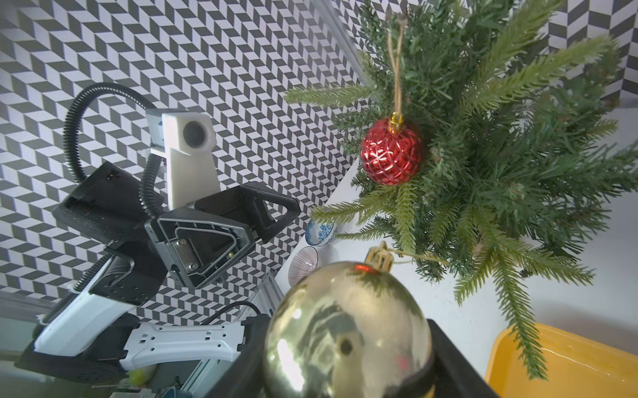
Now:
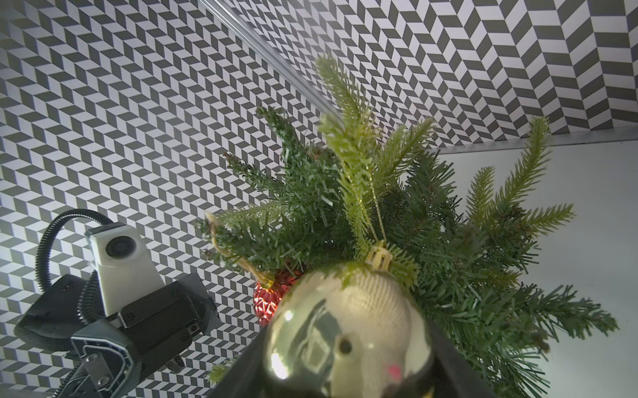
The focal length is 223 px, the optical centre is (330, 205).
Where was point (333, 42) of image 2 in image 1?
out of view
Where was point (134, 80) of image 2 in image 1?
out of view
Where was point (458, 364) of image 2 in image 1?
on the gripper
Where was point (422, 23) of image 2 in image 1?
out of view
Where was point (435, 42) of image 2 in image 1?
out of view
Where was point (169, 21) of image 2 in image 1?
out of view
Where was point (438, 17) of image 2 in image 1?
out of view
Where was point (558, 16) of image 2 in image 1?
out of view
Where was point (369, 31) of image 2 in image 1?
out of view
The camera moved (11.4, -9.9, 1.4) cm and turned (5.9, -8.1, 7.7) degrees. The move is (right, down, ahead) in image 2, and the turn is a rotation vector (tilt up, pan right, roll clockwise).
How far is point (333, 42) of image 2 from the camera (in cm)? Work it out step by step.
Match in image 1: out of view, so can't triangulate
Depth: about 47.1 cm
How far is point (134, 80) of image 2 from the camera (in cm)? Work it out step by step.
Match in image 1: out of view, so can't triangulate
Depth: about 53.9 cm
